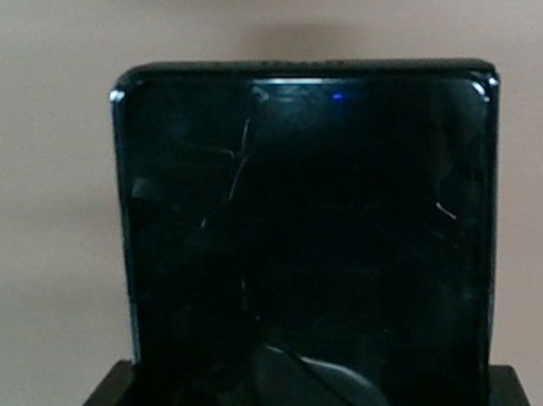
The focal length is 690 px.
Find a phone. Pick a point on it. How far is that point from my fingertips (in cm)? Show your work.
Where the fingertips would meet: at (314, 389), depth ≈ 16.4 cm
Phone: at (307, 205), depth ≈ 13.0 cm
Ahead = object depth - fingertip depth = 13.0 - 16.4 = -3.4 cm
Right of the fingertips ≈ 0.1 cm
Down from the fingertips ≈ -4.8 cm
Straight-line distance = sqrt(ahead^2 + right^2 + down^2) = sqrt((-3.4)^2 + 0.1^2 + (-4.8)^2) = 5.9 cm
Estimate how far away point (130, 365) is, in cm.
15.2
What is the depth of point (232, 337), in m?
0.14
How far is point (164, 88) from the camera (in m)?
0.12
